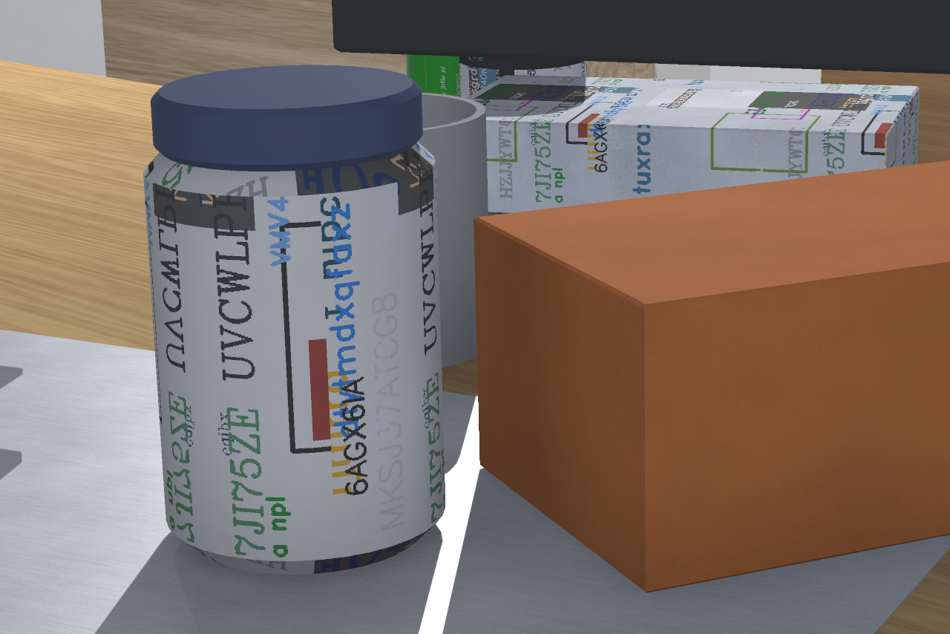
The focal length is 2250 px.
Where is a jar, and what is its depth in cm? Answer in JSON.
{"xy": [296, 315], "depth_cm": 53.8}
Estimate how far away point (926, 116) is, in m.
2.639
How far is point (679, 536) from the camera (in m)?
0.544
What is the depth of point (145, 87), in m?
1.265
